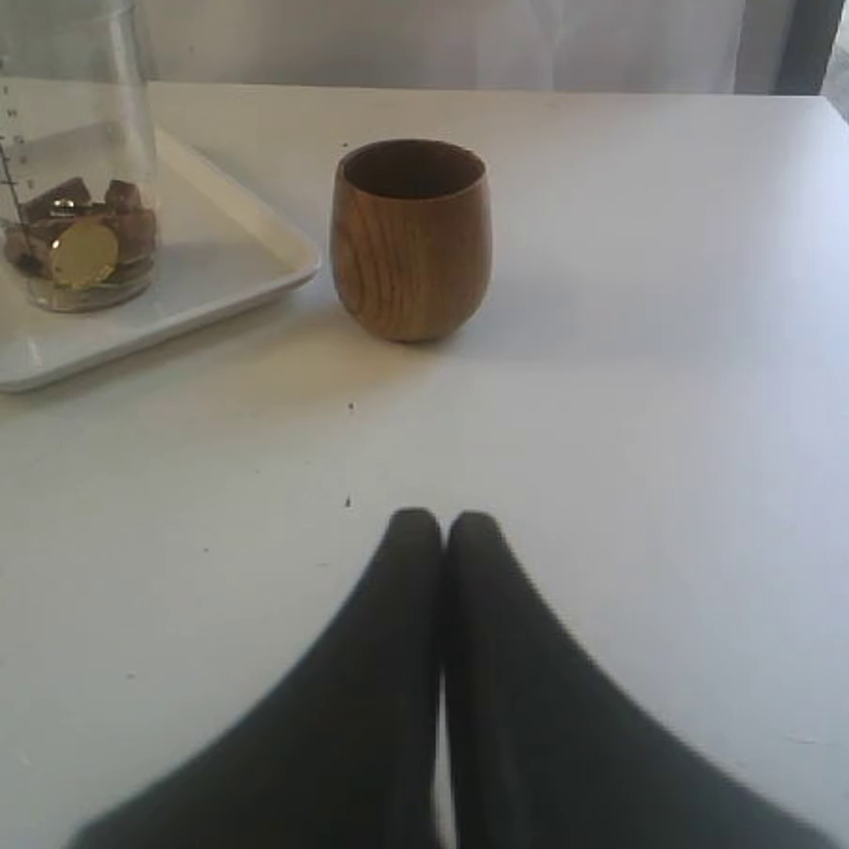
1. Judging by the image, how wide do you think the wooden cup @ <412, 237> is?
3.1 inches.
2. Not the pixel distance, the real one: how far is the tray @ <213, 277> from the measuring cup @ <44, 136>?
4.6 inches.
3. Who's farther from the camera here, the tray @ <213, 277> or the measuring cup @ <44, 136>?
The tray.
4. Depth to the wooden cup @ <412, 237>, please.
16.7 inches.
